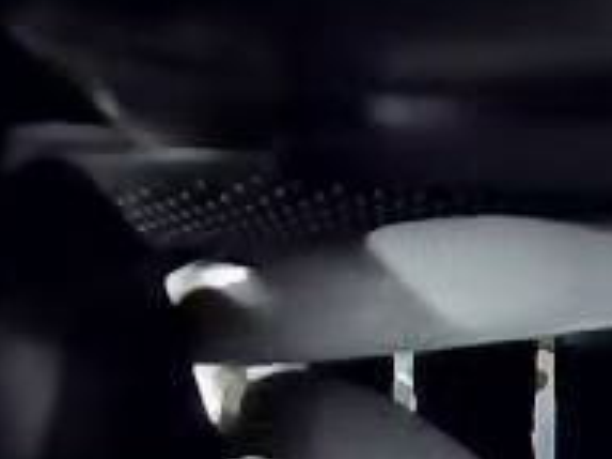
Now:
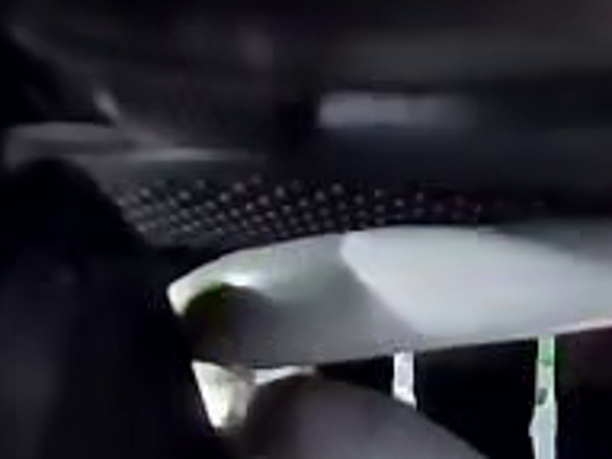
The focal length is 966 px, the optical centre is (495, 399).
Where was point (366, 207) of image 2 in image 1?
on the gripper
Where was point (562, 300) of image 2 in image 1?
moved
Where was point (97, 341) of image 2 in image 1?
on the gripper
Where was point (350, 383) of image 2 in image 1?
on the gripper
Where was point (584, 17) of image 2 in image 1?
on the gripper
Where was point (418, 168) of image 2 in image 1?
on the gripper
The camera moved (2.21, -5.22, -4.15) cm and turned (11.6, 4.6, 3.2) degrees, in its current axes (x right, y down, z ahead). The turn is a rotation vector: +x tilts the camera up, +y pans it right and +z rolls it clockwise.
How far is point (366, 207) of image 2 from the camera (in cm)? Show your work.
Match in image 1: it moves with the camera, so can't triangulate
Depth ≈ 6.3 cm
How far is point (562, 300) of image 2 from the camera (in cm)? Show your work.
Match in image 1: it moved, so can't triangulate
Depth ≈ 7.0 cm
